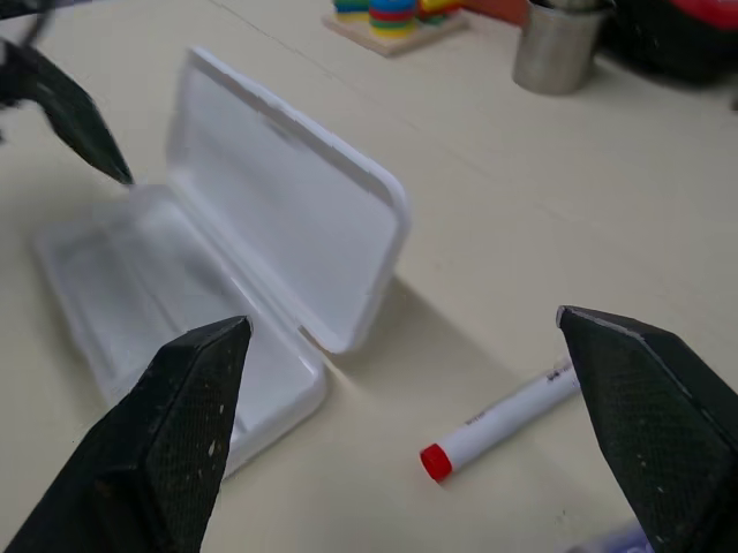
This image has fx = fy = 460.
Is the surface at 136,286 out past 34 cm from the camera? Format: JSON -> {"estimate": false}
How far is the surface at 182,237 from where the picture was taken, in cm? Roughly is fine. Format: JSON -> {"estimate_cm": 29}
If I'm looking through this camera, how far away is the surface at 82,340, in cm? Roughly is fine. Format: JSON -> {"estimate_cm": 24}
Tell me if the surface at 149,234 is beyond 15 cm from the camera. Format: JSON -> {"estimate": true}
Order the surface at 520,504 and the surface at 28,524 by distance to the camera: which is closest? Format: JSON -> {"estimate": "surface at 28,524"}
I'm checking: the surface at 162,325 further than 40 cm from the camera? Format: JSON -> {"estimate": false}
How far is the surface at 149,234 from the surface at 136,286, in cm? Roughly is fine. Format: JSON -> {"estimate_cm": 5}
